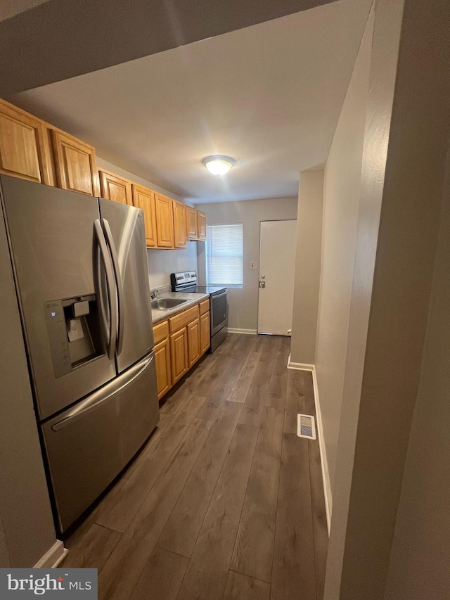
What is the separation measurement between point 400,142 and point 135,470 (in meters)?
2.16

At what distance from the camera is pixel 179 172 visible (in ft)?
8.75

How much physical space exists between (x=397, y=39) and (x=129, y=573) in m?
2.07

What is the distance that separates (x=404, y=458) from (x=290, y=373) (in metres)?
2.46

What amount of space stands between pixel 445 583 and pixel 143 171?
10.9 ft

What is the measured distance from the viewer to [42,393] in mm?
1078

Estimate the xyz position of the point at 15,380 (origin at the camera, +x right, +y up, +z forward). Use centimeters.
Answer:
(-88, -34, 97)

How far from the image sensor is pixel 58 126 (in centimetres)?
166

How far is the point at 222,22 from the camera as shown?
26.5 inches

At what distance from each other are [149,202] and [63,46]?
182 cm

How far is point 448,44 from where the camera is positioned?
44cm

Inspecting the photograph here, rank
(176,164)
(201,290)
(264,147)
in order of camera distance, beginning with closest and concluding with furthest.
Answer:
1. (264,147)
2. (176,164)
3. (201,290)

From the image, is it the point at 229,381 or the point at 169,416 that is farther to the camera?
the point at 229,381

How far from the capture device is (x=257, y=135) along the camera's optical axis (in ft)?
6.03

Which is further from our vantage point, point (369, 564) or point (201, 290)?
point (201, 290)

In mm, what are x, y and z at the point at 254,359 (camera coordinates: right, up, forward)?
(427, -875, 3361)

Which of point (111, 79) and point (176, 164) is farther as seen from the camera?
point (176, 164)

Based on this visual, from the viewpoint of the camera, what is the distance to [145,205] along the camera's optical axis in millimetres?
2461

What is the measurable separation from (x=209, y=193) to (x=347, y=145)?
2.60m

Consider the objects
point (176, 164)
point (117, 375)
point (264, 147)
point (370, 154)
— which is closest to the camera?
point (370, 154)

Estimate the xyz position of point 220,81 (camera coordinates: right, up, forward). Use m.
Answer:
(-0.03, 1.19, 1.26)

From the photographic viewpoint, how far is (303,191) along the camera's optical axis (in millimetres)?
2740

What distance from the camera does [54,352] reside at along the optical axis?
113cm
